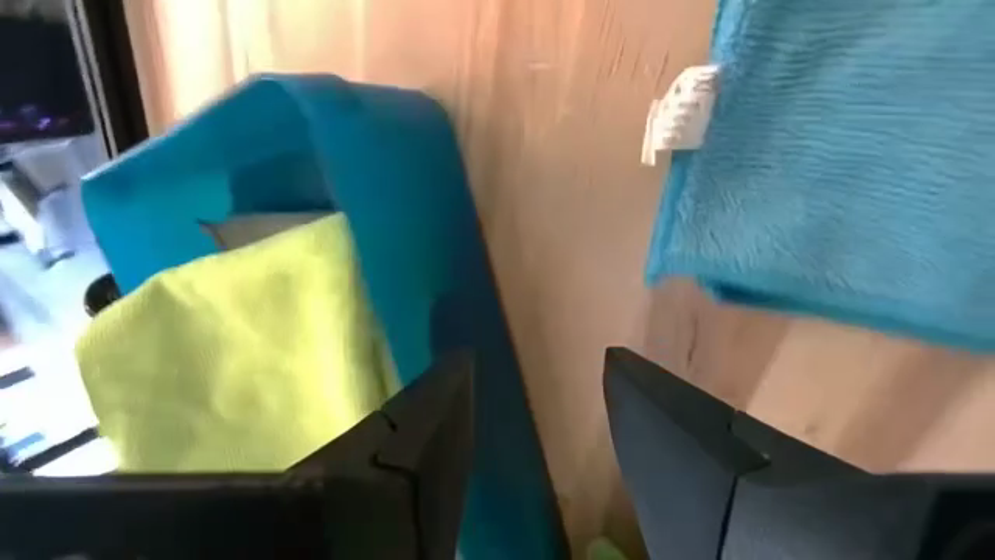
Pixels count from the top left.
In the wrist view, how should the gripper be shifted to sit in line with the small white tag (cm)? 4.1 to the right and 5.4 up
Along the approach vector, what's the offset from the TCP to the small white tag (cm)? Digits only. 5.5
